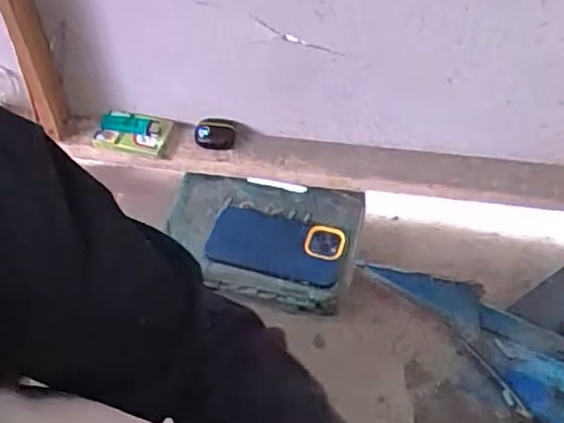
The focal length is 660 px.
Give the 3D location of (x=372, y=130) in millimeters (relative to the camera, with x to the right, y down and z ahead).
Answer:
(117, -104, 845)

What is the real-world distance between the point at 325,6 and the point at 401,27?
86 millimetres

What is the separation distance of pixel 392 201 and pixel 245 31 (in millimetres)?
307

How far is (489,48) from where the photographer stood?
72.5 cm

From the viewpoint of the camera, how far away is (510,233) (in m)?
0.880

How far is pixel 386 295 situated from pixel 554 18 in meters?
0.365

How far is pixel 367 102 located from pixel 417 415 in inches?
14.80

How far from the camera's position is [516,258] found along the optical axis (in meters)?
0.867

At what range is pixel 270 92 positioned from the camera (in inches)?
32.61

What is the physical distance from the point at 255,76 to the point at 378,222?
0.272 meters

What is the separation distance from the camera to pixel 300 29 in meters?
0.723

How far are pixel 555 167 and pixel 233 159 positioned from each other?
0.408 meters

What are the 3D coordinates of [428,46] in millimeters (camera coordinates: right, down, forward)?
(161, -181, 724)

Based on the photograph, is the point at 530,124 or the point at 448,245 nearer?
the point at 530,124

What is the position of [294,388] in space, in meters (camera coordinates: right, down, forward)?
(0.007, 0.104, 0.387)

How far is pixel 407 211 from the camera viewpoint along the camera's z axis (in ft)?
2.965

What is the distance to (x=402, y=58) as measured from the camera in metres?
0.744

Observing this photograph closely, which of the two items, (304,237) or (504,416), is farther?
(304,237)

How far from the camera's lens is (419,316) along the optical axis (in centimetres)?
80.2

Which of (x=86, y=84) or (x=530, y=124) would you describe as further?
(x=86, y=84)

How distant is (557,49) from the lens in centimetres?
72.0
